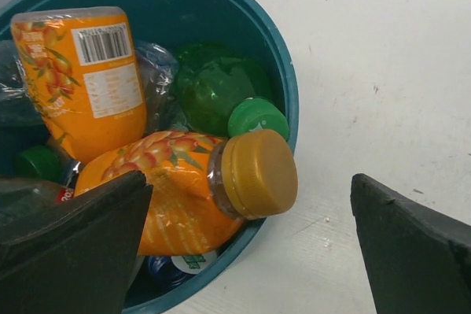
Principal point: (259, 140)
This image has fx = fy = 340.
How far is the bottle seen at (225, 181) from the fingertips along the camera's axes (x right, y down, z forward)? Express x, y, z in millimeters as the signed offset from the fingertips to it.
-10, 1, 1
